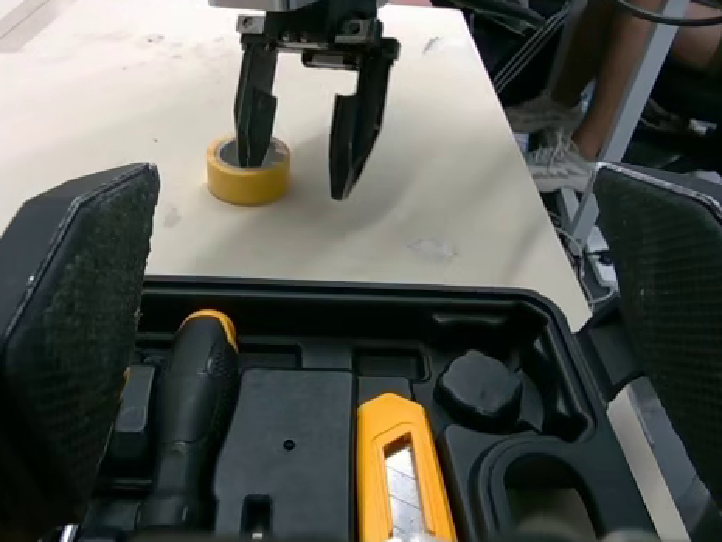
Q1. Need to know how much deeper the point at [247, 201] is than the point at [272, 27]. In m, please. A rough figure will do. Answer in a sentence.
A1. The point at [247, 201] sits deeper in the scene than the point at [272, 27], by 0.05 m.

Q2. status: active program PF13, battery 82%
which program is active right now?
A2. the active program is PF13.

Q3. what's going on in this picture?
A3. a black gripper hangs over a pale table near a roll of yellow tape, with an open black tool case in front and someone's legs and shoes off to the side.

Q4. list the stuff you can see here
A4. tape roll, gripper fingers, tool case, utility knife, dark handled tool, table, legs, shoes

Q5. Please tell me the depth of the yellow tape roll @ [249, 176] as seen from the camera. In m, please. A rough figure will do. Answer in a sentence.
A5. The distance between the lens and the yellow tape roll @ [249, 176] is 0.33 m.

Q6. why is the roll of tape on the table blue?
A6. it's not blue, the tape is yellow.

